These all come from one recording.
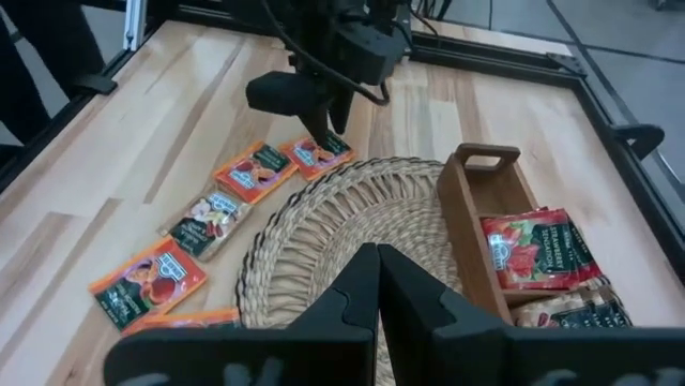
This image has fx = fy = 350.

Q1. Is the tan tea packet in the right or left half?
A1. left

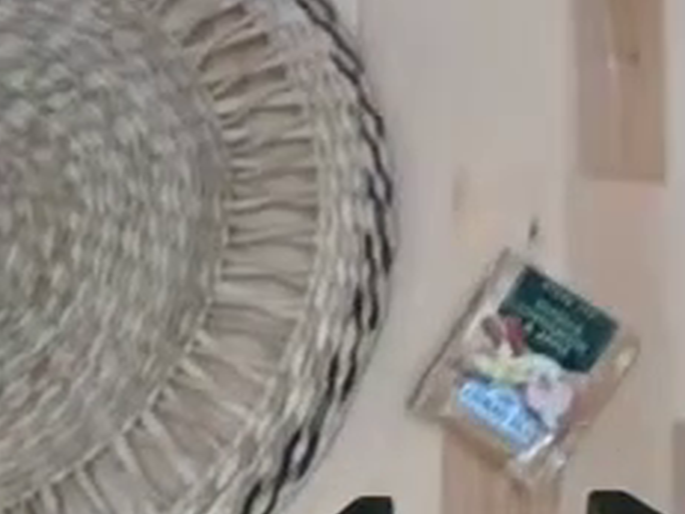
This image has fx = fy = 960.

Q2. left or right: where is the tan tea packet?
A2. right

